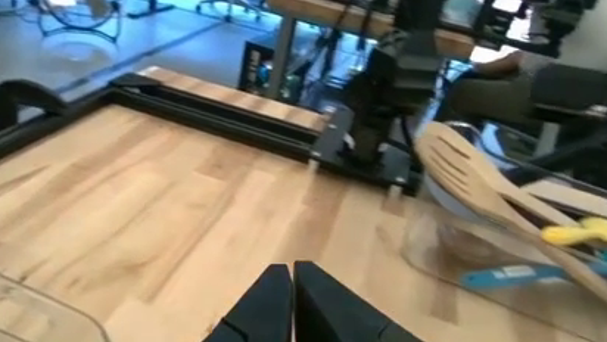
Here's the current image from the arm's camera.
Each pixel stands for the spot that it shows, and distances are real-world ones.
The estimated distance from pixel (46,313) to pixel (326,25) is 5.5ft.
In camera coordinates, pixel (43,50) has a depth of 10.2ft.
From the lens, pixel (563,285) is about 1.7ft away.
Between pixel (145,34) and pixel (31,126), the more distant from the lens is pixel (145,34).
